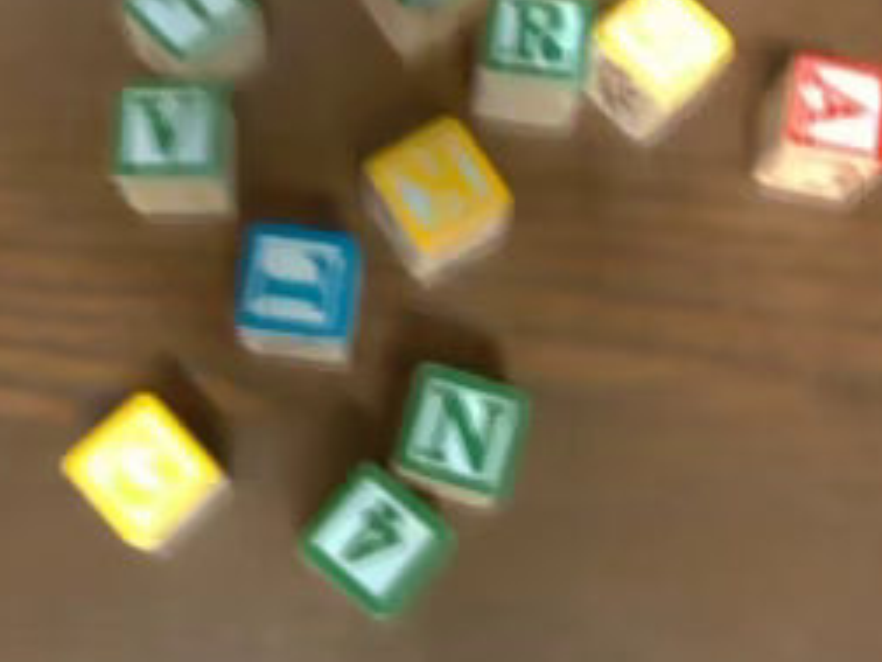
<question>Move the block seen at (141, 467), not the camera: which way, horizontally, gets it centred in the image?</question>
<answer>Right</answer>
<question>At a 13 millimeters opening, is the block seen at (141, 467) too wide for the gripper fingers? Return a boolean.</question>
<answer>True</answer>
